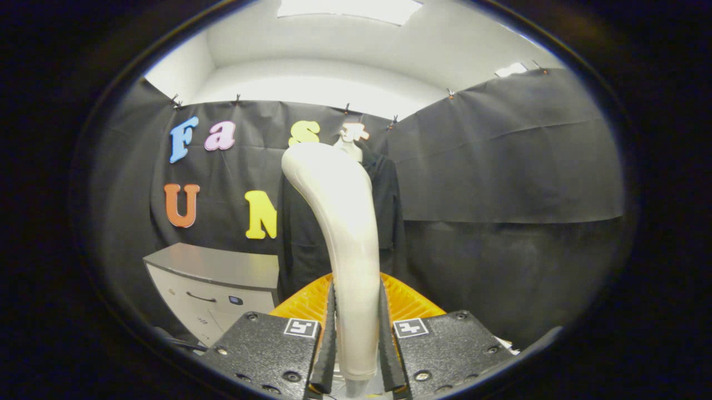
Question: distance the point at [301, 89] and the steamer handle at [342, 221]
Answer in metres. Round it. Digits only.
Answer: 1.38

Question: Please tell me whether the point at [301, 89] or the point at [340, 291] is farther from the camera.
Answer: point at [301, 89]

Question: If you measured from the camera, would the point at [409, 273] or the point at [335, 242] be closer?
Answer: point at [335, 242]

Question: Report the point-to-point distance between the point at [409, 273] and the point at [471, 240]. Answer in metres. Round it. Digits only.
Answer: 0.46

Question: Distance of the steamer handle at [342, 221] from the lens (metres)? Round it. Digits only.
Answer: 0.12

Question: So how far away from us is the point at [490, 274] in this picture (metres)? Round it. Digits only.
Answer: 0.51

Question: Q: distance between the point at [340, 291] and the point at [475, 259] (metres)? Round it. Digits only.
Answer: 0.71

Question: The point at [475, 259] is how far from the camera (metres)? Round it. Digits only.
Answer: 0.59

